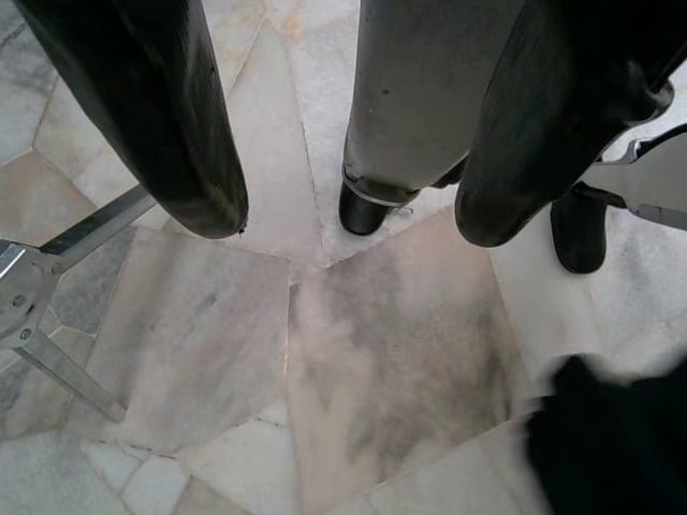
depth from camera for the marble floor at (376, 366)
60.5 cm

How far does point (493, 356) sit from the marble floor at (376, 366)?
16.4 cm

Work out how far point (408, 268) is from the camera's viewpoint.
60.2 cm

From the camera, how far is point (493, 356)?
60.6 cm

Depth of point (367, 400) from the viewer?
60.5 cm

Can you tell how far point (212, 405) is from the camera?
60.2 cm

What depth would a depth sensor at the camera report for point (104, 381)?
60.0 cm

